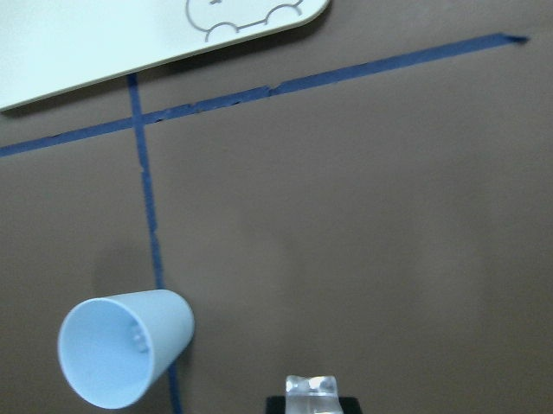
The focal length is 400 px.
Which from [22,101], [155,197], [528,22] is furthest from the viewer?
[22,101]

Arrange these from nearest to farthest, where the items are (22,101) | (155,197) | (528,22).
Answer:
(528,22) → (155,197) → (22,101)

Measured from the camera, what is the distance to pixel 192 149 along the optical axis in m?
0.349

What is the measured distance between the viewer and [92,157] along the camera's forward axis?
37.6 cm

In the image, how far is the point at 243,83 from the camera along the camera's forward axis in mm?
336

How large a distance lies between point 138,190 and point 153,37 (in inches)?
5.41

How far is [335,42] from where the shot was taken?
12.41 inches

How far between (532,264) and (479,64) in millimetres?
148

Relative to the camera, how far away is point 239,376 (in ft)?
1.108

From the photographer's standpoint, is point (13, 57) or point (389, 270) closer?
point (389, 270)

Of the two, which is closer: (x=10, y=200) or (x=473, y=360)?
(x=473, y=360)

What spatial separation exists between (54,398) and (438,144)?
420 millimetres

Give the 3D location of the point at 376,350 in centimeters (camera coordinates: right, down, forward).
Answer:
(7.7, 11.1, 30.8)

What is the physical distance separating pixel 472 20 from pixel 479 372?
25.6cm

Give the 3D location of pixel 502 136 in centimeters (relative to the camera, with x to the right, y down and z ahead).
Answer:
(16.1, -5.0, 28.4)

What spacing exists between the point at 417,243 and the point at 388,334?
0.242ft

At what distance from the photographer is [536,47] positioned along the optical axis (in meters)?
0.278

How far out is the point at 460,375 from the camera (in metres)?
0.292

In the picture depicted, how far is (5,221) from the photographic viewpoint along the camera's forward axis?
40.5 cm

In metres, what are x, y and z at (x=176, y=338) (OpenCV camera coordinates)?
(-0.078, 0.103, 0.313)

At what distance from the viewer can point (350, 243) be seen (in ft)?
1.028

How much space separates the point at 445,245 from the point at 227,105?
207mm

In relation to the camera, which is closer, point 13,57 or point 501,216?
point 501,216
